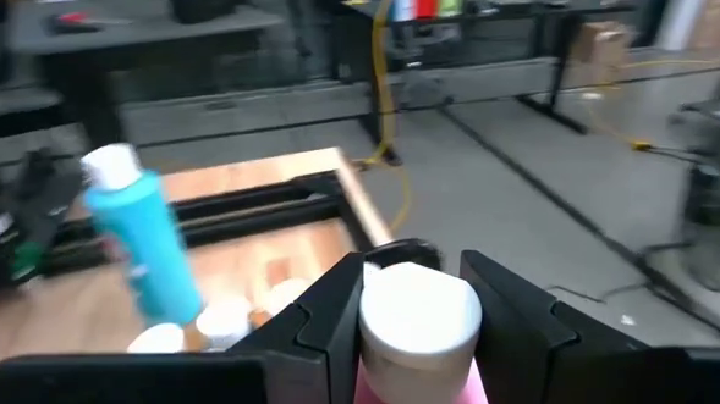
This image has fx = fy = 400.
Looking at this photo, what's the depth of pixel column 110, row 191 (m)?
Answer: approximately 0.3 m
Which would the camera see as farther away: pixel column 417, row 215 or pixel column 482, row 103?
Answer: pixel column 482, row 103
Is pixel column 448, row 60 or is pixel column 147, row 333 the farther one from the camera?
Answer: pixel column 448, row 60
